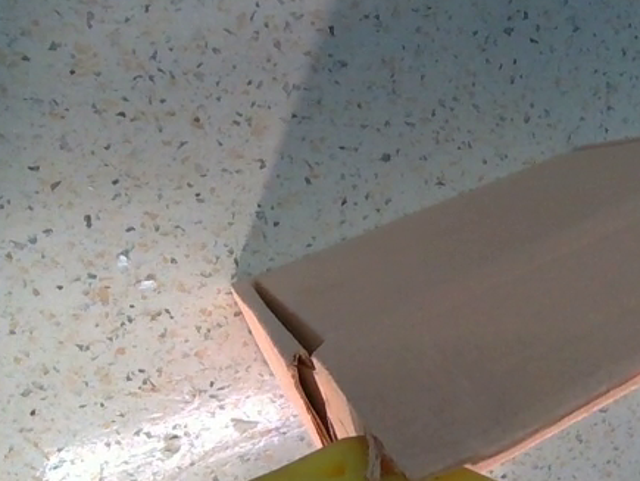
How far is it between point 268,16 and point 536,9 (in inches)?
4.20

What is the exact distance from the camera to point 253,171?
0.662 feet

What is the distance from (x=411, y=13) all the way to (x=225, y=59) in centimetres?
7.0

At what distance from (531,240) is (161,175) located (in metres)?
0.12

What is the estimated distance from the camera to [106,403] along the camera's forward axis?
197 millimetres

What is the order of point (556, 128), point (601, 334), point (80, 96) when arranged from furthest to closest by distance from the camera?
point (556, 128) > point (80, 96) > point (601, 334)

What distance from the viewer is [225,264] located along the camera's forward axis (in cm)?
20.2

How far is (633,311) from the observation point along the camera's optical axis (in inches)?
3.68

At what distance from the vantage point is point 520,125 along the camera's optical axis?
0.740 feet

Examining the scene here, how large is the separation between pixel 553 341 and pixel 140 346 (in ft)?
0.48

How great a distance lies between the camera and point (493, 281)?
0.363 feet

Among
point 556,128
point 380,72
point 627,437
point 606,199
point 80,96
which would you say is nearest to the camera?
point 606,199

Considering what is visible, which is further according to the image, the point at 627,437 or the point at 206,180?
the point at 627,437

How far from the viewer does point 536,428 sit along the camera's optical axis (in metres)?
0.08

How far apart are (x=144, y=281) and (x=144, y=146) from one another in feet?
0.15

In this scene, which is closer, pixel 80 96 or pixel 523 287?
pixel 523 287

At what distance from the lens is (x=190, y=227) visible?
0.651 ft

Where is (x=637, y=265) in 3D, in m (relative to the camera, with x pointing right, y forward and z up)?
(0.061, 0.104, -0.005)

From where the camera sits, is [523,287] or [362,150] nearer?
[523,287]

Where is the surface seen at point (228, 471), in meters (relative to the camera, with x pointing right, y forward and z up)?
(-0.033, 0.211, -0.085)

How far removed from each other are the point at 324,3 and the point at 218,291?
10.7 cm

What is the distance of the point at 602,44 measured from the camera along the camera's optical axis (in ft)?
0.76

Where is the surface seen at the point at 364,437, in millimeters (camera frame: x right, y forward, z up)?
(7, 86, -30)
